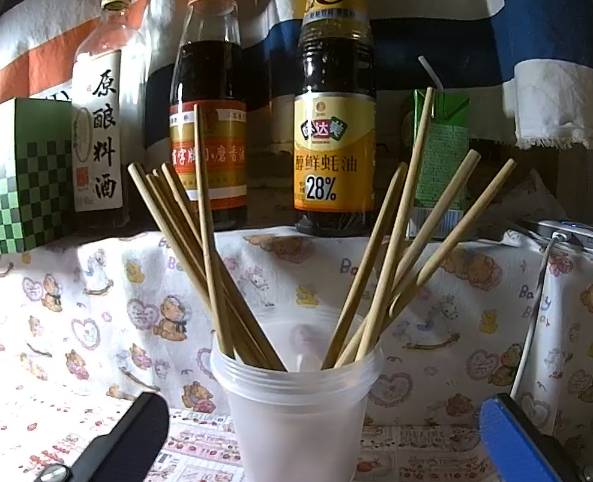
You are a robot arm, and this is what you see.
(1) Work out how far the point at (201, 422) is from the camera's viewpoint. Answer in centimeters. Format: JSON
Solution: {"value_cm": 26.9}
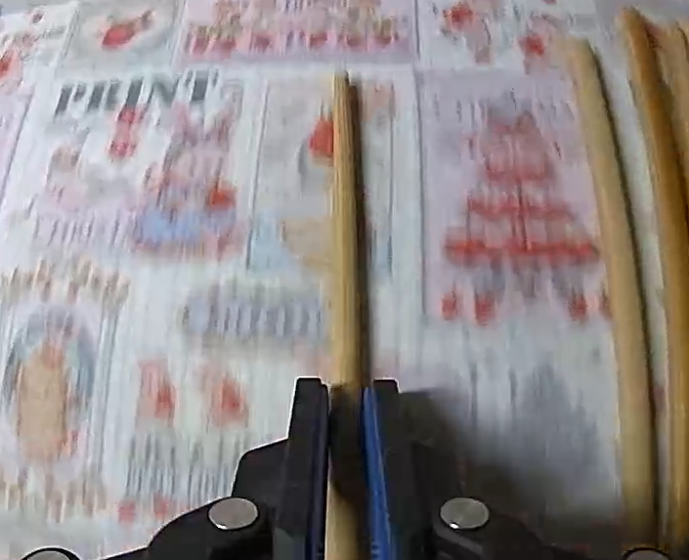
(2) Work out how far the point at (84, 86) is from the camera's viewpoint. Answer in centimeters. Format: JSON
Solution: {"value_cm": 17.1}
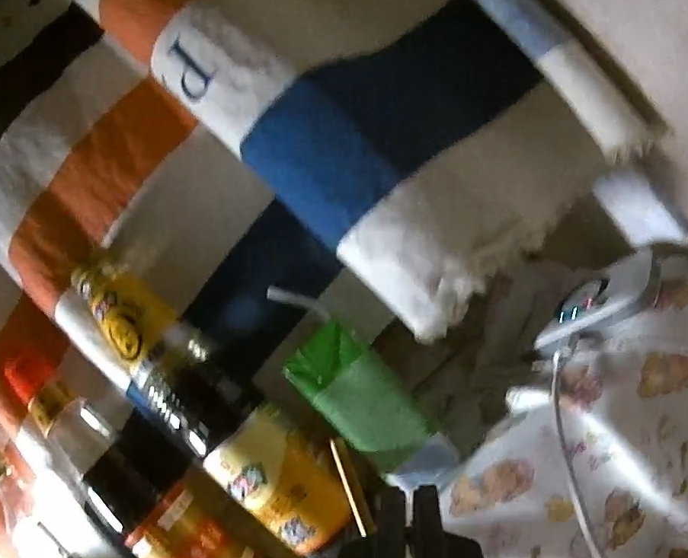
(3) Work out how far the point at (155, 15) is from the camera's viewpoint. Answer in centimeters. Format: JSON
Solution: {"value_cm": 19.8}
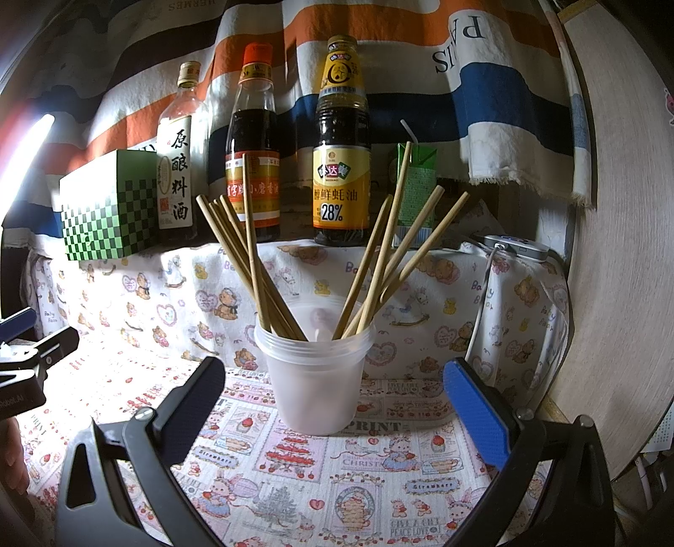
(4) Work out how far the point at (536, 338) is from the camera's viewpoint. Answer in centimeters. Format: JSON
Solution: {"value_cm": 25.5}
